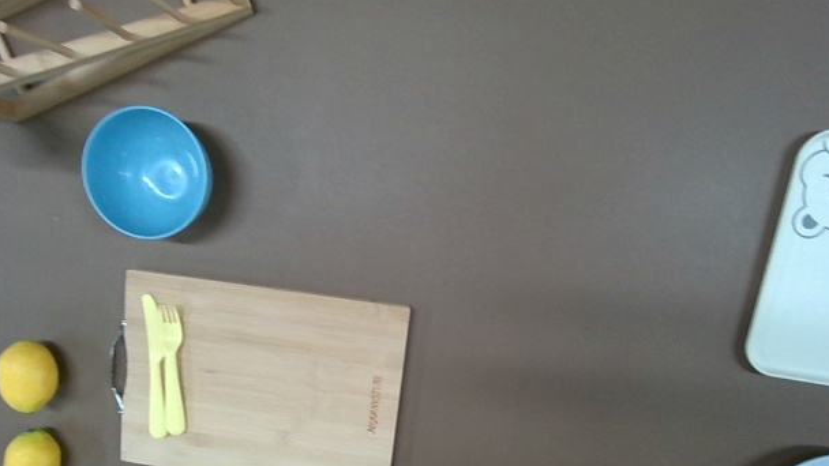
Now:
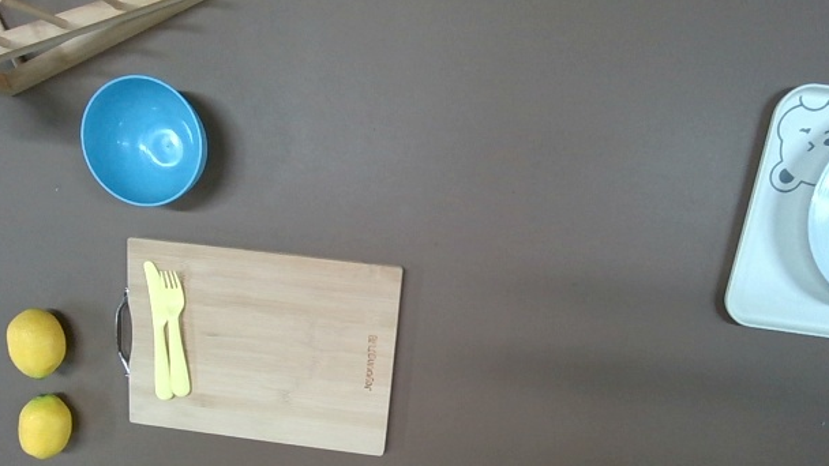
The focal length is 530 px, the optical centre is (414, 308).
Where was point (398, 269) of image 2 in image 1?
[406, 308]
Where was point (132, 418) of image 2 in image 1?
[124, 457]
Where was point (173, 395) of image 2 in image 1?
[168, 434]
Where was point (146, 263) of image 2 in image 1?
[145, 296]
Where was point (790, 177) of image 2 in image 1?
[813, 223]
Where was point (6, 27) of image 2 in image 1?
[12, 56]
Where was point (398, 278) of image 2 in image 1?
[406, 318]
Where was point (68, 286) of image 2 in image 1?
[63, 318]
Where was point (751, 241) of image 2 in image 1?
[773, 288]
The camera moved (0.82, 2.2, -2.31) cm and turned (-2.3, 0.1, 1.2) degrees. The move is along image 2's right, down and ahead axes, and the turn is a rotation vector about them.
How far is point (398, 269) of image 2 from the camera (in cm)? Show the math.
Same point in image 1: (406, 308)
Lens distortion: small
With the camera's turn undone = (406, 308) rotated by (2.3, -0.1, -1.2) degrees = (405, 287)
Disparity in y = 287 - 269 = 18 px
Pixels from centre = 287 - 308 = -21 px
Depth = (focal length * move down - pixels from centre * move ahead) / disparity = (530 * 2.2 - (-21) * (-2.31)) / 18 = (1166 - 48.51) / 18 = 1117.49 / 18 = 62.1 cm
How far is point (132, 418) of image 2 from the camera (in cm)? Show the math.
Same point in image 1: (124, 457)
Lens distortion: small
With the camera's turn undone = (124, 457) rotated by (2.3, -0.1, -1.2) degrees = (129, 440)
Disparity in y = 440 - 418 = 22 px
Pixels from centre = 440 - 308 = 132 px
Depth = (focal length * move down - pixels from centre * move ahead) / disparity = (530 * 2.2 - 132 * (-2.31)) / 22 = (1166 - (-304.92)) / 22 = 1470.92 / 22 = 66.9 cm
